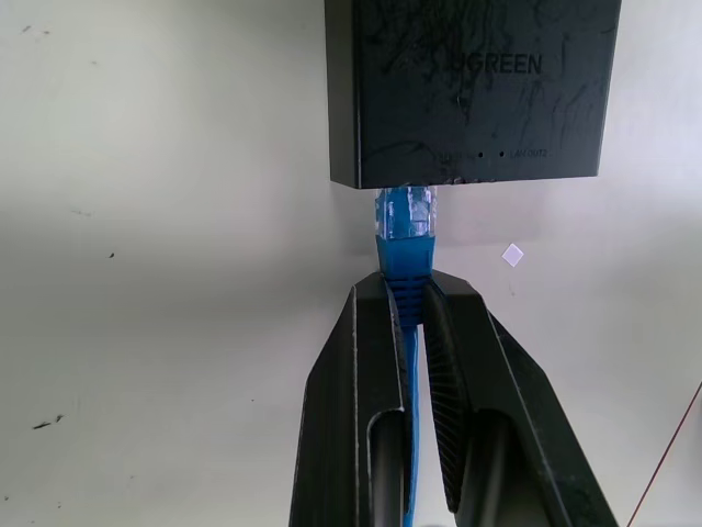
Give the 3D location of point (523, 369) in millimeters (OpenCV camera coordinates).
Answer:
(27, 16, 66)

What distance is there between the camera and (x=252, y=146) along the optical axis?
0.293 ft

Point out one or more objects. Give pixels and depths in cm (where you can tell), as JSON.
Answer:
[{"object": "small black box", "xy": [472, 89], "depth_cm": 7.3}, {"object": "blue Ethernet cable", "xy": [406, 258]}]

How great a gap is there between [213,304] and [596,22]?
93 mm

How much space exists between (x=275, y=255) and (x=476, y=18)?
0.060m

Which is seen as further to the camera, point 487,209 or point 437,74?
point 487,209

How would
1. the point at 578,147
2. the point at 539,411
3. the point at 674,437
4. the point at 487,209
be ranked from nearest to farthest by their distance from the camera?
the point at 539,411, the point at 578,147, the point at 487,209, the point at 674,437

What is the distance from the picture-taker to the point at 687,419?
7.09 inches

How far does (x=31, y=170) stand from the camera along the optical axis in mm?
80

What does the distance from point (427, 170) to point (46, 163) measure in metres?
0.071

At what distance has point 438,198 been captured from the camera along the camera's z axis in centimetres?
10.4

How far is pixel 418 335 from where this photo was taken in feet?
0.325

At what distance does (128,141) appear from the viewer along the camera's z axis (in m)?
0.083

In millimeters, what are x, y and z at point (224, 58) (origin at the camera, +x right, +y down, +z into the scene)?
(-23, -39, 82)

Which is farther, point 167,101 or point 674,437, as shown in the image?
point 674,437

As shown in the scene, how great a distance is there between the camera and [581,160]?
8.3 cm

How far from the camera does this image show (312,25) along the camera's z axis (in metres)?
0.084

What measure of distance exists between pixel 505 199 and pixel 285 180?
0.186 feet
